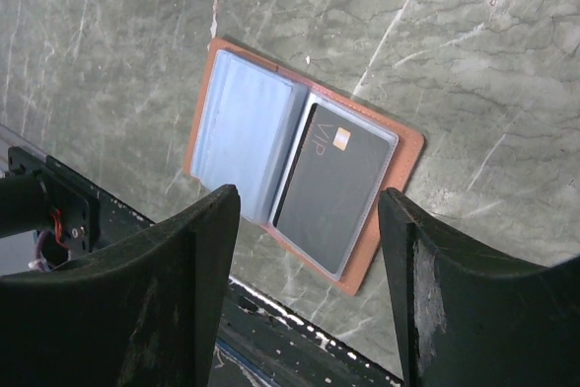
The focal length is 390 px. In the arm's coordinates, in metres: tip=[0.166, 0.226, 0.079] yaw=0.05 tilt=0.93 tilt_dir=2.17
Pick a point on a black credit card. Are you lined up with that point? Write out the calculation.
Black credit card: at (336, 174)
Spot straight below the gripper: (386, 167)
Error right in the image ≈ -0.030 m
Error up in the image ≈ -0.007 m
Image right, in the arm's axes = (cos(yaw), sin(yaw)) = (cos(0.05), sin(0.05)) = (0.999, 0.050)
Image up, in the arm's axes = (-sin(yaw), cos(yaw)) = (-0.050, 0.999)
Move = error right × image right + error up × image up = -0.030 × (0.999, 0.050) + (-0.007) × (-0.050, 0.999) = (-0.030, -0.008) m
Goal = tip + move = (0.166, 0.226) + (-0.030, -0.008) = (0.136, 0.218) m
Distance to move = √((-0.030)² + (-0.008)²) = 0.031 m
Lined up (within 0.02 m)? 0.031 ≥ 0.02, so no
